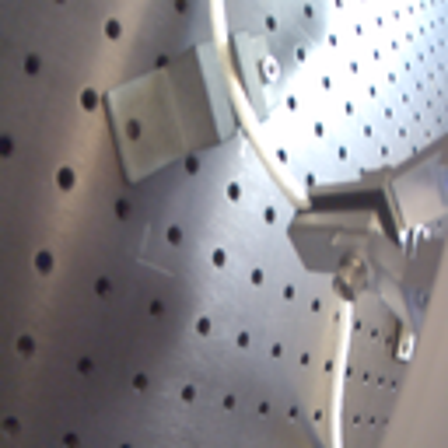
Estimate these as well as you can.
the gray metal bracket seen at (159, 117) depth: 14.7 cm
